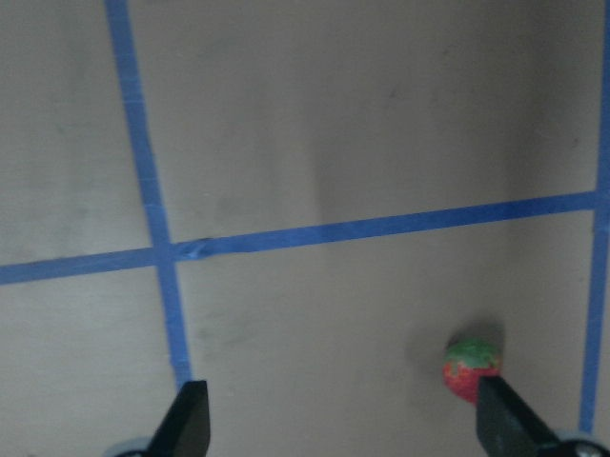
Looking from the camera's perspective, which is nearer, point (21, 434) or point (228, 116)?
point (228, 116)

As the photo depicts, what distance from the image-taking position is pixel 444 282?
0.244 metres

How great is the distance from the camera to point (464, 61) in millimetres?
218

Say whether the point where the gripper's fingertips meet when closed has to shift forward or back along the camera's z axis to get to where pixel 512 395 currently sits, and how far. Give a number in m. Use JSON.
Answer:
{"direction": "back", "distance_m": 0.031}

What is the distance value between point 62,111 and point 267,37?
0.338 ft

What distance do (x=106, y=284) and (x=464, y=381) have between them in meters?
0.194

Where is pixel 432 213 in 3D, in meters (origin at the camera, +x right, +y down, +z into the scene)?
(0.067, -0.009, 0.234)

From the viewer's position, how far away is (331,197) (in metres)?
0.228

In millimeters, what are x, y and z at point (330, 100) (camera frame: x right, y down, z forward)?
(12, -64, 217)

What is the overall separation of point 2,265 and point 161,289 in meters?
0.080

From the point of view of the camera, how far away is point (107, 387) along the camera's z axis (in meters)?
0.243

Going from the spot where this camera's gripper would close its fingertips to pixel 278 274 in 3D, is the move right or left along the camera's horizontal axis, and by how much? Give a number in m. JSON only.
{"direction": "left", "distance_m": 0.027}

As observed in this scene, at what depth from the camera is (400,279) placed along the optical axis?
0.242 meters

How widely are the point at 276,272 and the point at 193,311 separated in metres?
0.049

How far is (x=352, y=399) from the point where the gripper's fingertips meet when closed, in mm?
105

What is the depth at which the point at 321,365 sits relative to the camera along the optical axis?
0.819ft

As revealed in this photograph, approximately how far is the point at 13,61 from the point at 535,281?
28.7cm

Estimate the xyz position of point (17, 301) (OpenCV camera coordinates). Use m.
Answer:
(-0.149, 0.037, 0.228)

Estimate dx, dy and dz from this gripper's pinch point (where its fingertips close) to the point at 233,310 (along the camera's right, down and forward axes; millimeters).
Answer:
(-51, -14, 78)

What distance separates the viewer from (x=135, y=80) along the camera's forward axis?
20.8 cm

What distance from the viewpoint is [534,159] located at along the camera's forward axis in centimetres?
23.2

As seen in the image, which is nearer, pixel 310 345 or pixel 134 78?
pixel 134 78

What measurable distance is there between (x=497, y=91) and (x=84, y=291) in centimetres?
23.5

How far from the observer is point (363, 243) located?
0.772 feet
